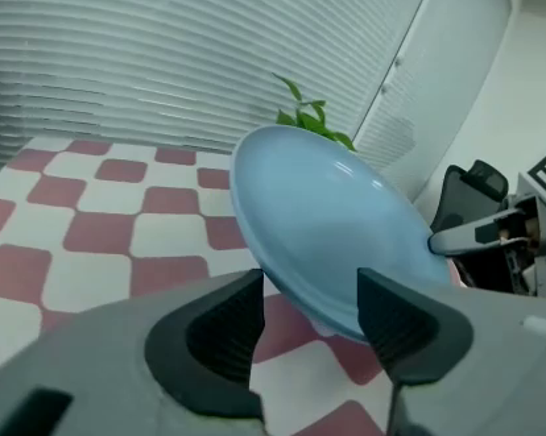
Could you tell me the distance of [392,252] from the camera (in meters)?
0.188

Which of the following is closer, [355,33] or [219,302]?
[219,302]

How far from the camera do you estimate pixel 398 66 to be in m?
0.463

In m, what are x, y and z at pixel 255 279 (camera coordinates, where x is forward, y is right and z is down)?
(0.108, -0.010, 0.033)

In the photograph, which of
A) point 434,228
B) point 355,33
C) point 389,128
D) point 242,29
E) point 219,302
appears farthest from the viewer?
point 434,228

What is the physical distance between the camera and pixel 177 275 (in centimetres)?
22.3

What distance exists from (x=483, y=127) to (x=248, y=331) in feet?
5.962

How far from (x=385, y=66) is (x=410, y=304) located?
73.6 centimetres

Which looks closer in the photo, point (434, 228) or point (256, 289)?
point (256, 289)

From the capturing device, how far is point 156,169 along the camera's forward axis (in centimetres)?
35.0

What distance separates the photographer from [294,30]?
1.092 ft

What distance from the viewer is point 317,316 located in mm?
110

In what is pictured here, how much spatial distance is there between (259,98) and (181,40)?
0.221 m

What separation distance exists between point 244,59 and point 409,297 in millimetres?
493

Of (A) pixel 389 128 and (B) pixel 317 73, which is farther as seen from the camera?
(A) pixel 389 128

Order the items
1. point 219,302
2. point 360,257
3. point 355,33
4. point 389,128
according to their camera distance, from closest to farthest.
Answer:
point 219,302 → point 360,257 → point 355,33 → point 389,128

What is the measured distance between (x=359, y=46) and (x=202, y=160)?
537mm

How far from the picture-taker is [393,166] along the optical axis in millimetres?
888

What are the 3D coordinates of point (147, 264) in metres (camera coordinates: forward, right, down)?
(0.220, -0.143, 0.056)

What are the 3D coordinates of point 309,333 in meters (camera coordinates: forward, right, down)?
(0.213, 0.036, 0.131)

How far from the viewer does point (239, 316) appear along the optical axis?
0.313ft

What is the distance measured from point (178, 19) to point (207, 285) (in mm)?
458

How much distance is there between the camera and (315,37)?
356mm
